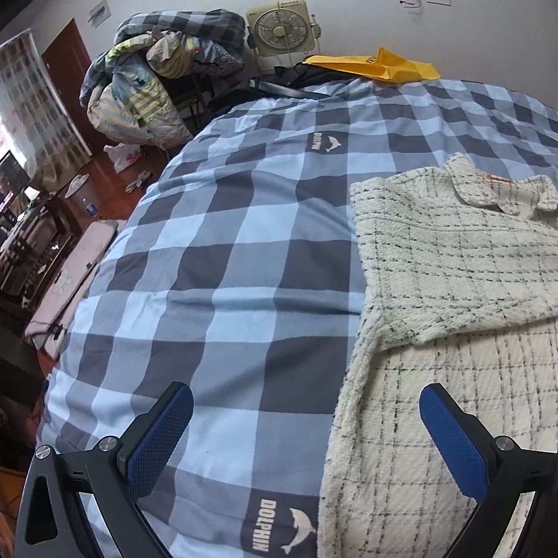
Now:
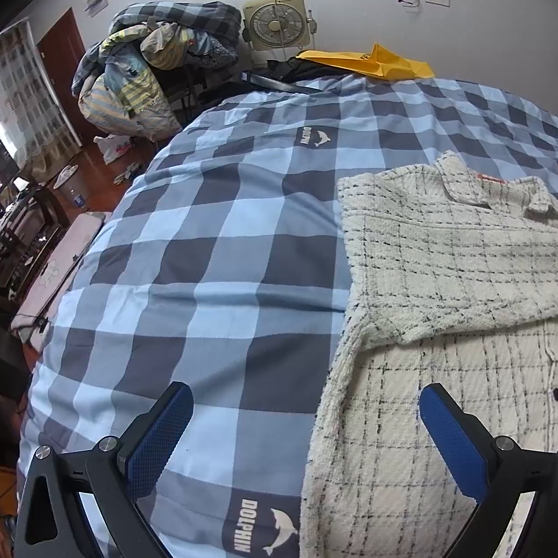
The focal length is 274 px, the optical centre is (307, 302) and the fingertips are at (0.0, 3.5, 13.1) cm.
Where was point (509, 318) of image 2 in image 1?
[520, 316]
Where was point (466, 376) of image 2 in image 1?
[480, 374]
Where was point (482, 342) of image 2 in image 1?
[495, 341]
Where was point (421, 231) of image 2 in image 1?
[429, 234]
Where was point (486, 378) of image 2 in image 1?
[499, 377]
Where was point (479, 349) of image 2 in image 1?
[492, 348]
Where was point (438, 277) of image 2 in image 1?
[449, 278]
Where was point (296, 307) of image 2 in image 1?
[313, 311]
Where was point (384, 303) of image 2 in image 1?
[397, 305]
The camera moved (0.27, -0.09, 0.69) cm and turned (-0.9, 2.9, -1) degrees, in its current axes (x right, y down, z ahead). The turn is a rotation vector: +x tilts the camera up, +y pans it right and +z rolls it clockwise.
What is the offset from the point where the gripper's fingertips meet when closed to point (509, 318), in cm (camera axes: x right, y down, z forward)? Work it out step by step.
Same point in image 1: (520, 316)
Lens distortion: too large to triangulate
Estimated depth ≈ 23.1 cm
Right of the camera ≈ 21.4 cm
Down from the camera ≈ 1.7 cm
Offset = (right, down, depth) - fingertips = (21.4, 1.7, 23.1) - (0.0, 3.5, 13.1) = (21.4, -1.8, 10.0) cm
If I closed now, would that point be between the fingertips? no
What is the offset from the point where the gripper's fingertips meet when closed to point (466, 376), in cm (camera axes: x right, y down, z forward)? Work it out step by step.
Same point in image 1: (480, 374)
Lens distortion: too large to triangulate
Estimated depth ≈ 21.4 cm
Right of the camera ≈ 14.7 cm
Down from the camera ≈ 6.7 cm
Offset = (right, down, depth) - fingertips = (14.7, 6.7, 21.4) - (0.0, 3.5, 13.1) = (14.7, 3.2, 8.3) cm
If I closed now, would that point be between the fingertips? no
